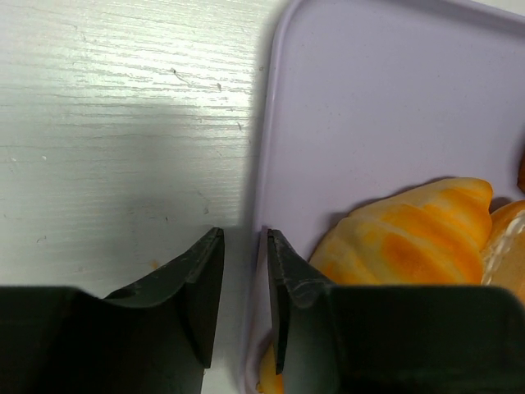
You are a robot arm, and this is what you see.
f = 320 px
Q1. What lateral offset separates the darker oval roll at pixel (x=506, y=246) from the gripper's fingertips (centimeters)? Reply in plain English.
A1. For the fingers to line up with the darker oval roll at pixel (x=506, y=246), the hand should shift 13.6 cm to the right.

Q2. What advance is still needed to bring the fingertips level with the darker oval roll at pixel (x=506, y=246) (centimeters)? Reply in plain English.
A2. For the fingertips to be even with the darker oval roll at pixel (x=506, y=246), the arm must advance 0.6 cm.

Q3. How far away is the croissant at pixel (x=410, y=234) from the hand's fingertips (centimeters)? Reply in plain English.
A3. Measured at the fingertips, my distance to the croissant at pixel (x=410, y=234) is 7.1 cm.

